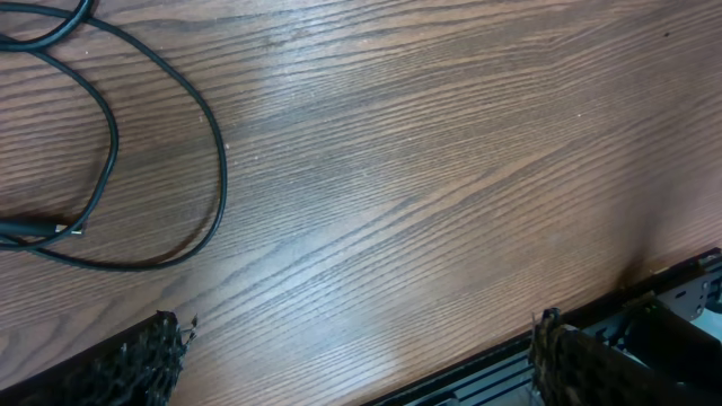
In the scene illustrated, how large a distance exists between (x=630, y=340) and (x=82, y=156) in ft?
1.682

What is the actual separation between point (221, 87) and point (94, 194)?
99mm

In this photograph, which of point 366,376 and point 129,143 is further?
point 366,376

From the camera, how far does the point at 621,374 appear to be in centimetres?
6.7

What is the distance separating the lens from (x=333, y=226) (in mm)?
284

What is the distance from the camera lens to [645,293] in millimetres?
407

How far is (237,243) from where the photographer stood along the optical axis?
266mm

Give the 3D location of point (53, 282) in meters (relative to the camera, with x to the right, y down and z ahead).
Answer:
(-0.202, 0.052, 0.237)

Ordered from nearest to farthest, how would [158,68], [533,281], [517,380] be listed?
[158,68] → [533,281] → [517,380]

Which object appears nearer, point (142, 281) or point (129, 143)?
point (129, 143)

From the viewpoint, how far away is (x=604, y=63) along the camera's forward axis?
0.301 m

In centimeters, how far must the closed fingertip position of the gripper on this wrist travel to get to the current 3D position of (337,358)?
26.5

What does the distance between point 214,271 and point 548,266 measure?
318mm

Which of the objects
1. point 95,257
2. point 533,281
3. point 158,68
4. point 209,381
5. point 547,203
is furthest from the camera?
point 533,281

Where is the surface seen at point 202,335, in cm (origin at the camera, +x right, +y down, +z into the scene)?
(-12.5, 10.3, 28.5)

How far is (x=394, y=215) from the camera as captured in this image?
29.7cm

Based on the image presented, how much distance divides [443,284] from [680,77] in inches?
11.34

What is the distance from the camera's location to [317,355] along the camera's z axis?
32.8cm

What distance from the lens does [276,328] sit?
30.4 cm

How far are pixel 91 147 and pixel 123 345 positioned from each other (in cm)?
19.1

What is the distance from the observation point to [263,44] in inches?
8.77

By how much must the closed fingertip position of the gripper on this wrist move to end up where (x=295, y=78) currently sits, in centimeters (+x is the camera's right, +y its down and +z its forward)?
(-4.3, -11.4, 14.0)

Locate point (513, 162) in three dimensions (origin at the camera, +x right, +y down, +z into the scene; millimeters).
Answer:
(129, -35, 312)

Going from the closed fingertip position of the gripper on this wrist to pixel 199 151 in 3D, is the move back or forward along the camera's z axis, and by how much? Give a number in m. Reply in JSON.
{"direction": "forward", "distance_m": 0.139}

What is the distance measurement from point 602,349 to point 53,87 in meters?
0.270

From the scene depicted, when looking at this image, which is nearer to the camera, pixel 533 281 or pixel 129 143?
pixel 129 143

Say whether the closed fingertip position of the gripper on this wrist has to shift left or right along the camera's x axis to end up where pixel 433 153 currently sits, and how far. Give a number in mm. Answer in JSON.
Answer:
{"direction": "right", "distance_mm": 56}
